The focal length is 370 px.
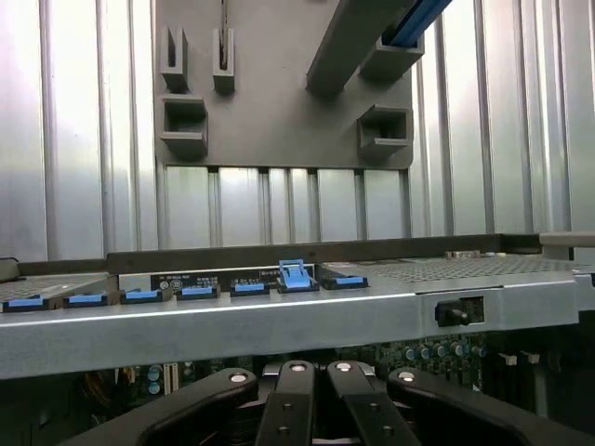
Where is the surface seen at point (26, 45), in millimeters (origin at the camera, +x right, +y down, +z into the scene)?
(-202, -137, 271)

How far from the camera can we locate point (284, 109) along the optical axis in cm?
29.5

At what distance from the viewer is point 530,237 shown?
27.6cm

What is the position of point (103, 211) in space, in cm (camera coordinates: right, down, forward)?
(-14.6, -1.2, 27.5)

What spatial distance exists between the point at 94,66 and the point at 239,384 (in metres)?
0.282

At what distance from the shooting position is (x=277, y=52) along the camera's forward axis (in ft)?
0.967

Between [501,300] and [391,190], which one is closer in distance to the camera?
[501,300]

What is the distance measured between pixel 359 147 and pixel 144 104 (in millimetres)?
173

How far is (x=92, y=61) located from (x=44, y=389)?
0.234 meters

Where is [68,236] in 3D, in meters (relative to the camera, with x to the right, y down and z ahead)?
(-0.170, 0.007, 0.271)

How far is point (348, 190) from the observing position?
0.305 m

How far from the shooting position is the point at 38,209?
10.55 inches

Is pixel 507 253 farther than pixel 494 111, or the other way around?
pixel 494 111

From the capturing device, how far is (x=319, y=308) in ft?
0.415

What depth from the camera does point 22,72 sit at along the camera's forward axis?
0.884 feet

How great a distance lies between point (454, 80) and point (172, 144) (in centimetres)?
24.8

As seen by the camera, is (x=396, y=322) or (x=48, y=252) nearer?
(x=396, y=322)

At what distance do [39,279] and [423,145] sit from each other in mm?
315

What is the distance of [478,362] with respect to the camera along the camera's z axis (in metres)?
0.296

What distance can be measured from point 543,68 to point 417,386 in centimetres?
36.5

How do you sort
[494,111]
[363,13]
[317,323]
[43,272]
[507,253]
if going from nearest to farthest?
1. [317,323]
2. [363,13]
3. [43,272]
4. [507,253]
5. [494,111]

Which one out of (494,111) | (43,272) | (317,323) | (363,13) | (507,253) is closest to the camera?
(317,323)

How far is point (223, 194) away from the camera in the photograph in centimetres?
29.0
